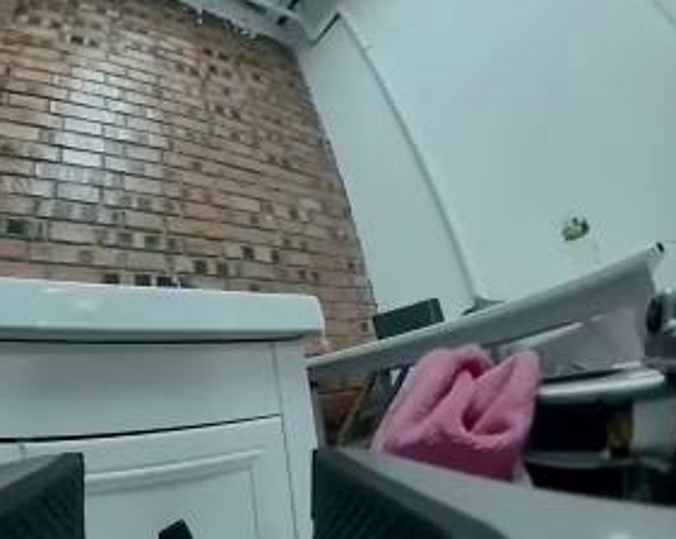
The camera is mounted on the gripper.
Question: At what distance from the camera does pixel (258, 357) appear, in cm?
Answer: 42.7 centimeters

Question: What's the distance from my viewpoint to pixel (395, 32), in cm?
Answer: 146.5 centimeters

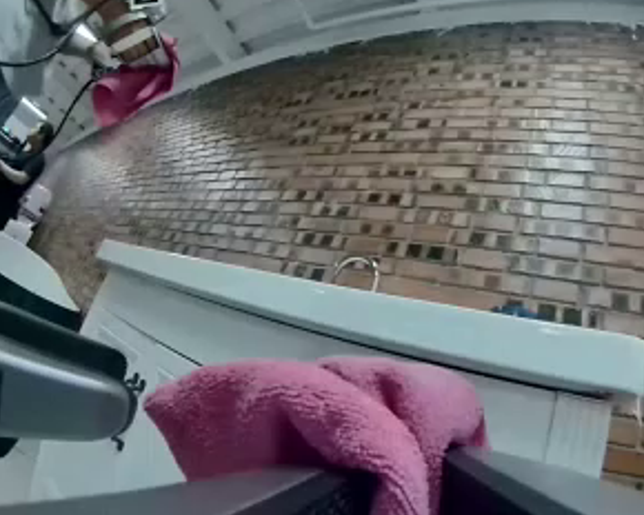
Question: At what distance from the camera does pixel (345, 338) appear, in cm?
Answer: 35.8 centimeters

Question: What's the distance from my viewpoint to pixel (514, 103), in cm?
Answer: 102.7 centimeters

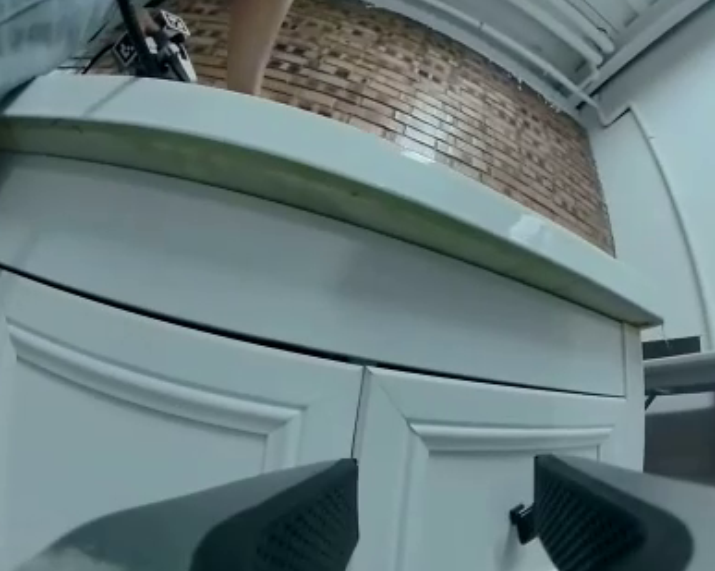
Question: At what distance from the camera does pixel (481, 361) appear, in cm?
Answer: 18.5 centimeters

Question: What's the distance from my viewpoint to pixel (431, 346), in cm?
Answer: 18.2 centimeters

